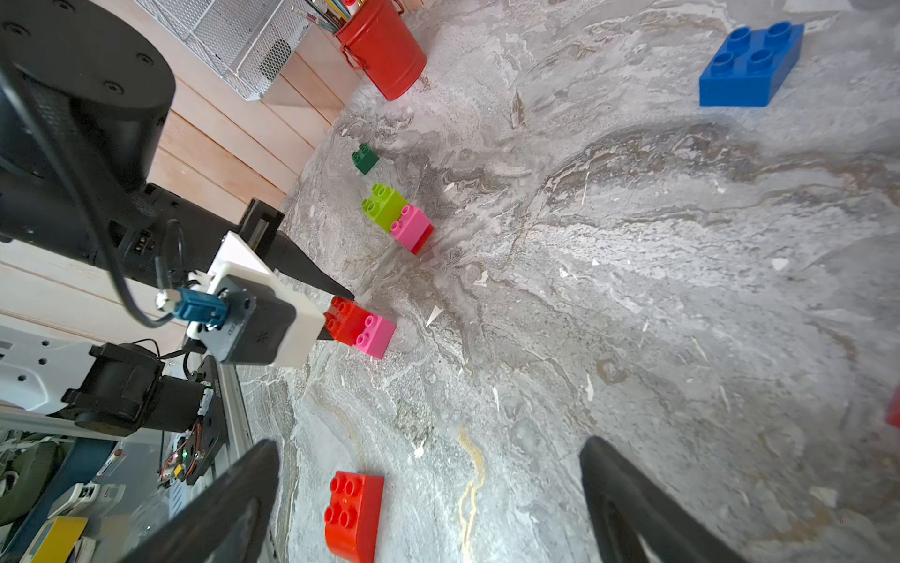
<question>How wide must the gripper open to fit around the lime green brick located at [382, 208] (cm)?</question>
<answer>Somewhere near 3.3 cm.</answer>
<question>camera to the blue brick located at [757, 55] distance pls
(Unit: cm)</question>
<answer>17.0 cm.</answer>
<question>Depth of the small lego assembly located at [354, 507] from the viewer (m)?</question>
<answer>Approximately 0.211 m.</answer>
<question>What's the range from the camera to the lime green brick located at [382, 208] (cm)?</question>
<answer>27.9 cm from the camera.</answer>
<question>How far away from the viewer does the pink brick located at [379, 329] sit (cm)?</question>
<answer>Somewhere near 27.6 cm.</answer>
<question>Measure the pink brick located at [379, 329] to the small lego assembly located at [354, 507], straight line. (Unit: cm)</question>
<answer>Roughly 12.1 cm.</answer>
